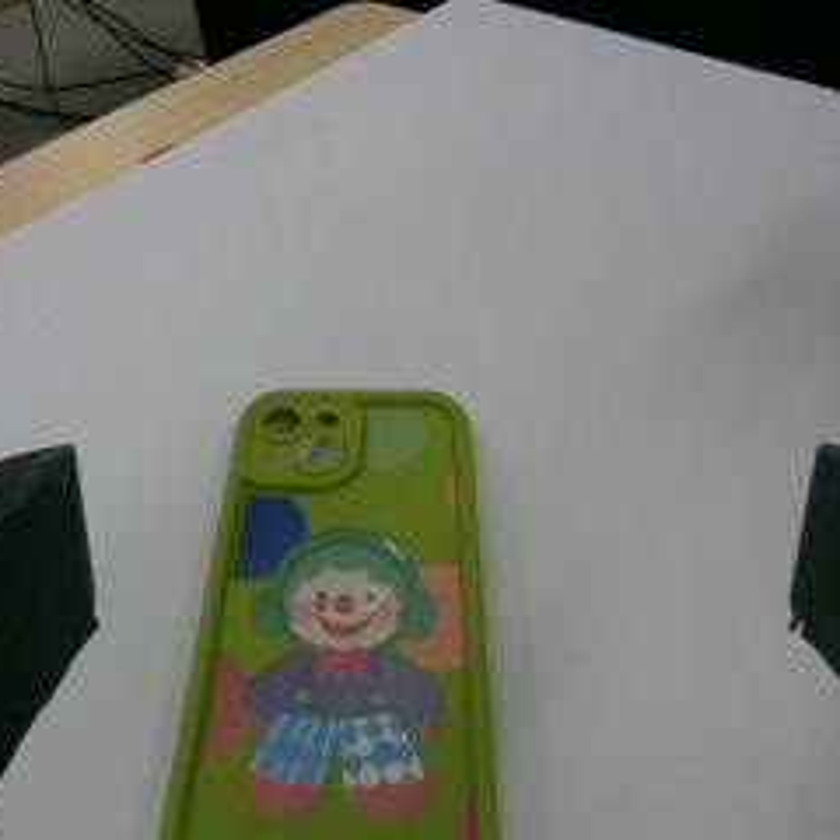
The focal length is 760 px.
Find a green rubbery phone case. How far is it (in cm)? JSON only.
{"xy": [334, 750], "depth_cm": 18.1}
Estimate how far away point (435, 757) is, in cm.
18.0
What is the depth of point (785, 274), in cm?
31.6
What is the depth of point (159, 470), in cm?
25.3
